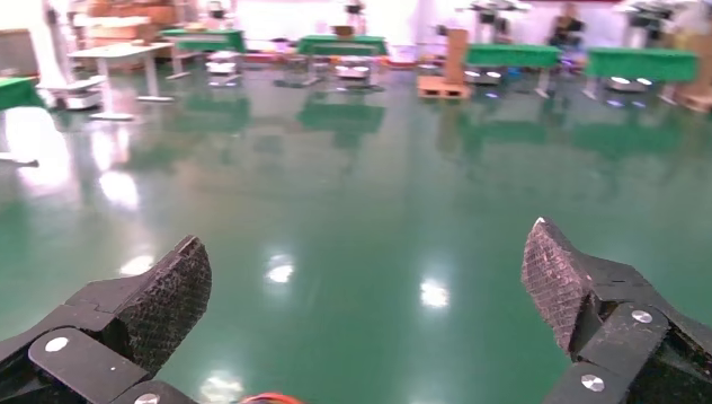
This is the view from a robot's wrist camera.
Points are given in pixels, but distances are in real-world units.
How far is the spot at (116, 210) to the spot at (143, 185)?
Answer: 1.1 ft
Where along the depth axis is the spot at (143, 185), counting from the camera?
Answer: 9.6 ft
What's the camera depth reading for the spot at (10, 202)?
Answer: 8.7 ft
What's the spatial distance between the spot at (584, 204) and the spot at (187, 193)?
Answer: 7.4 ft
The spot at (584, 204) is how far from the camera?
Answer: 9.2 ft
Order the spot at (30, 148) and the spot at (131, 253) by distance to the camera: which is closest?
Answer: the spot at (131, 253)
